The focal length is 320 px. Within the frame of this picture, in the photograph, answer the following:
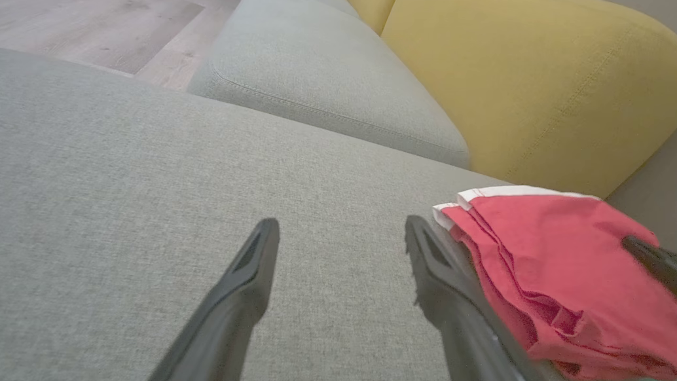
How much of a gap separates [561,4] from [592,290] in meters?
0.664

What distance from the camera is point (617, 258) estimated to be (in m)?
0.243

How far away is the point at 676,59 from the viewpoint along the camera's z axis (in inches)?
20.59

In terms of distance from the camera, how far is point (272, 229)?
0.098 metres

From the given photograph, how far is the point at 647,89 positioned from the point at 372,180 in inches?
22.53

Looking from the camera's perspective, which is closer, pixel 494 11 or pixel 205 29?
pixel 494 11

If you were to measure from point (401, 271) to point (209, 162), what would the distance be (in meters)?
0.169

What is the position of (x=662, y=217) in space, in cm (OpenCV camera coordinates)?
(65.9, 5.3, 62.0)

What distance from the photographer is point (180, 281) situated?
0.550ft

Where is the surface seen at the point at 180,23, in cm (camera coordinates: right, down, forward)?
(-80.4, -85.2, 162.8)

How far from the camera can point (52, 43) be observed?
1031 mm

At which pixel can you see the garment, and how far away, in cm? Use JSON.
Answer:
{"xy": [562, 270], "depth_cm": 22.8}

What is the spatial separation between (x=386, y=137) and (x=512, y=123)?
0.273m

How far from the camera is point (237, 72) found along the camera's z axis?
20.57 inches

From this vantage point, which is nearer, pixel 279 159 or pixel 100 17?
pixel 279 159

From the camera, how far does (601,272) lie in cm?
23.0

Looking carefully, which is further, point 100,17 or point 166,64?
point 100,17

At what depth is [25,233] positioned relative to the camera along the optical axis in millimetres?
159
